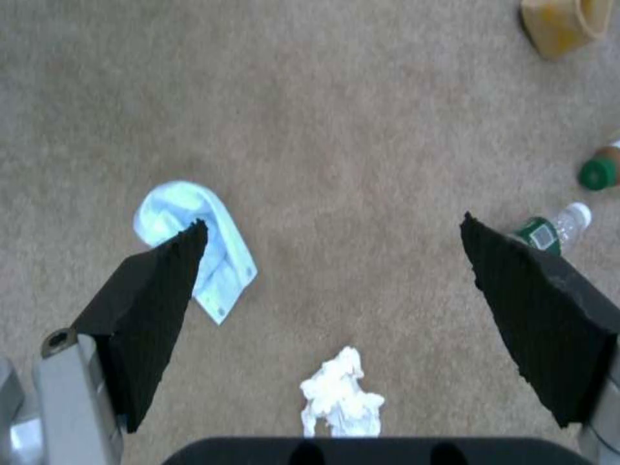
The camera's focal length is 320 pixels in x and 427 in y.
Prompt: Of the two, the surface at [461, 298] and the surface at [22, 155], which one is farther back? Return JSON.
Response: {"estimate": "surface at [461, 298]"}

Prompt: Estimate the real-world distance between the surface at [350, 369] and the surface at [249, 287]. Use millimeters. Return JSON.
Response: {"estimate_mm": 132}

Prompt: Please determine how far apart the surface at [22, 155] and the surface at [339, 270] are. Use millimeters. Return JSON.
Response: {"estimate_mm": 344}

